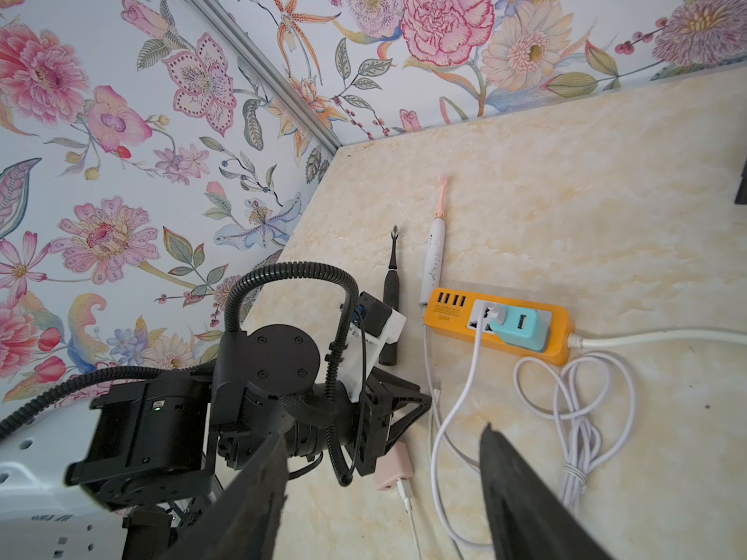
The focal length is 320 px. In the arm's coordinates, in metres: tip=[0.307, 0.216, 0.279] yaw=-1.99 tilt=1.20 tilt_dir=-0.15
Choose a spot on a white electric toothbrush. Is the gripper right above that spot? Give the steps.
White electric toothbrush: pixel (434, 256)
Spot straight below the gripper: (566, 508)
Error right in the picture ≈ -0.080 m
Error up in the picture ≈ 0.274 m
Picture right, in the arm's axes = (cos(yaw), sin(yaw)) = (cos(-1.99), sin(-1.99)) = (-0.407, -0.913)
Picture up, in the arm's axes = (-sin(yaw), cos(yaw)) = (0.913, -0.407)
Move = error right × picture right + error up × picture up = -0.080 × (-0.407, -0.913) + 0.274 × (0.913, -0.407) = (0.283, -0.038) m
New position = tip + move = (0.307, 0.216) + (0.283, -0.038) = (0.590, 0.178) m
Length of the move = √(0.283² + (-0.038)²) = 0.286 m
Lined up (within 0.02 m)? 0.286 ≥ 0.02, so no
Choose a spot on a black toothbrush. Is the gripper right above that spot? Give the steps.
Black toothbrush: pixel (393, 284)
Spot straight below the gripper: (566, 508)
Error right in the picture ≈ -0.152 m
Error up in the picture ≈ 0.260 m
Picture right, in the arm's axes = (cos(yaw), sin(yaw)) = (cos(-1.99), sin(-1.99)) = (-0.407, -0.913)
Picture up, in the arm's axes = (-sin(yaw), cos(yaw)) = (0.913, -0.407)
Move = error right × picture right + error up × picture up = -0.152 × (-0.407, -0.913) + 0.260 × (0.913, -0.407) = (0.299, 0.033) m
New position = tip + move = (0.307, 0.216) + (0.299, 0.033) = (0.606, 0.249) m
Length of the move = √(0.299² + 0.033²) = 0.301 m
Lined up (within 0.02 m)? 0.301 ≥ 0.02, so no
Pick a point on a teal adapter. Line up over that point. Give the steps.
Teal adapter: pixel (519, 325)
Spot straight below the gripper: (566, 508)
Error right in the picture ≈ 0.014 m (as if seen from straight overhead; perspective puts the point's pixel left of the landing spot)
Error up in the picture ≈ 0.122 m
Picture right, in the arm's axes = (cos(yaw), sin(yaw)) = (cos(-1.99), sin(-1.99)) = (-0.407, -0.913)
Picture up, in the arm's axes = (-sin(yaw), cos(yaw)) = (0.913, -0.407)
Move = error right × picture right + error up × picture up = 0.014 × (-0.407, -0.913) + 0.122 × (0.913, -0.407) = (0.106, -0.062) m
New position = tip + move = (0.307, 0.216) + (0.106, -0.062) = (0.413, 0.154) m
Length of the move = √(0.106² + (-0.062)²) = 0.123 m
Lined up before the move (within 0.02 m)? 0.123 ≥ 0.02, so no
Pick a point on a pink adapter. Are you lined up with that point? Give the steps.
Pink adapter: pixel (393, 469)
Spot straight below the gripper: (566, 508)
Error right in the picture ≈ -0.162 m
Error up in the picture ≈ 0.037 m
Picture right, in the arm's axes = (cos(yaw), sin(yaw)) = (cos(-1.99), sin(-1.99)) = (-0.407, -0.913)
Picture up, in the arm's axes = (-sin(yaw), cos(yaw)) = (0.913, -0.407)
Move = error right × picture right + error up × picture up = -0.162 × (-0.407, -0.913) + 0.037 × (0.913, -0.407) = (0.100, 0.133) m
New position = tip + move = (0.307, 0.216) + (0.100, 0.133) = (0.407, 0.349) m
Length of the move = √(0.100² + 0.133²) = 0.166 m
Lined up (within 0.02 m)? 0.166 ≥ 0.02, so no
